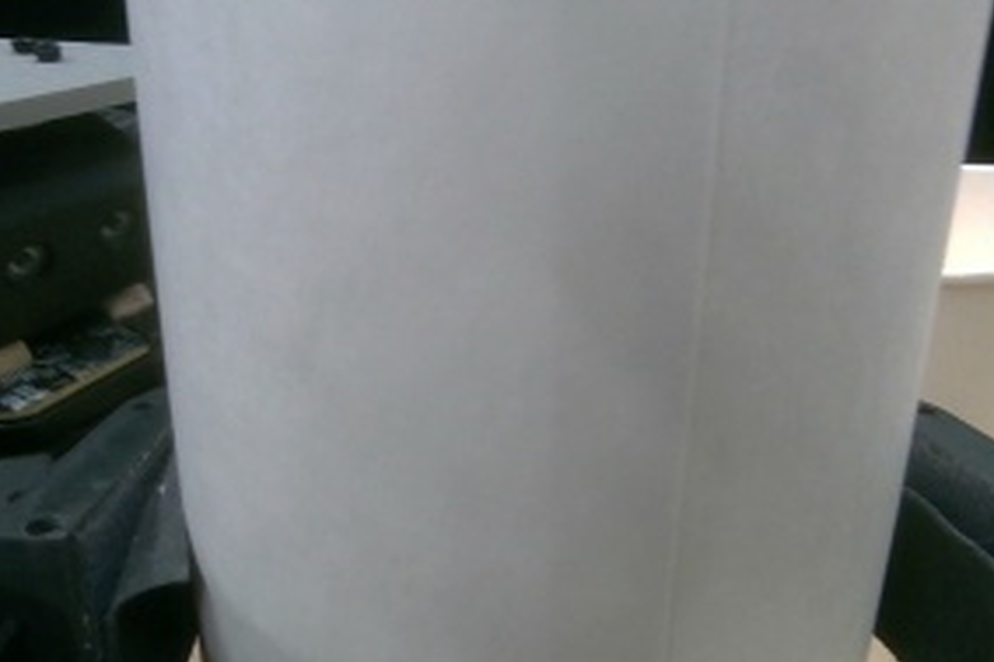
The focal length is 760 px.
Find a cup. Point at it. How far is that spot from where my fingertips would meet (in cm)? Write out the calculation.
Where the fingertips would meet: pixel (506, 412), depth: about 11.2 cm
Cup: pixel (547, 299), depth: about 4.8 cm
Forward = object depth - fingertip depth = 4.8 - 11.2 = -6.4 cm
Right of the fingertips: about -0.2 cm
Down from the fingertips: about -1.1 cm
Distance = sqrt(forward^2 + right^2 + down^2) = sqrt((-6.4)^2 + (-0.2)^2 + (-1.1)^2) = 6.5 cm
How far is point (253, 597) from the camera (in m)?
0.06
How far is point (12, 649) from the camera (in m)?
0.06
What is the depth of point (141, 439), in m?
0.08
